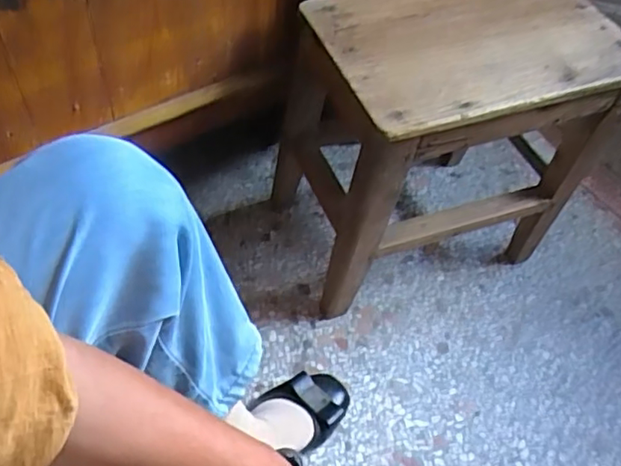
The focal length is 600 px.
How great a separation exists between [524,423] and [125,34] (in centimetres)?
64.3

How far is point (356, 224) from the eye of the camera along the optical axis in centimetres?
64.4

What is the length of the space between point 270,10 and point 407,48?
0.569 ft

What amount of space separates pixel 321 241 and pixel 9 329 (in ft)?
2.096

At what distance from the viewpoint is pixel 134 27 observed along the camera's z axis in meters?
0.575

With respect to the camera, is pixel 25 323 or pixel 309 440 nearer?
pixel 25 323

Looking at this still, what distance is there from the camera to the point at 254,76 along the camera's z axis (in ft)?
2.329

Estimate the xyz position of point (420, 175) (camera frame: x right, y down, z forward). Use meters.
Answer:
(0.174, -0.093, 0.967)

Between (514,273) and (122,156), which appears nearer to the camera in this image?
(122,156)

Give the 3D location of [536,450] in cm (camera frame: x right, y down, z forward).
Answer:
(26.7, 25.8, 73.7)

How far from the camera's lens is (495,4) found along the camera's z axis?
0.683m

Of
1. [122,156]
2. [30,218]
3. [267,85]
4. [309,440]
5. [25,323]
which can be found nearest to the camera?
[25,323]

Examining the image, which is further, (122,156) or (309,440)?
(309,440)

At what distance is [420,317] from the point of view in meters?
0.825

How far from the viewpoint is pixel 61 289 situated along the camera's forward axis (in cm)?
32.0

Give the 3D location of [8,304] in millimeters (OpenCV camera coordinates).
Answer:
(-139, 33, 265)

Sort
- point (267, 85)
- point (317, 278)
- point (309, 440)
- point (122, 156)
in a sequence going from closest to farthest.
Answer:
1. point (122, 156)
2. point (309, 440)
3. point (267, 85)
4. point (317, 278)

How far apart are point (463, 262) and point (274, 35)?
1.400 feet

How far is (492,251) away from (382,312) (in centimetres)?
20.6

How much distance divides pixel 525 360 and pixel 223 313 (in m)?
0.496

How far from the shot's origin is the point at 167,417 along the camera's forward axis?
0.331 metres

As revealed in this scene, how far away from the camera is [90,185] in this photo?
0.314 meters

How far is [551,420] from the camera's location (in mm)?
764
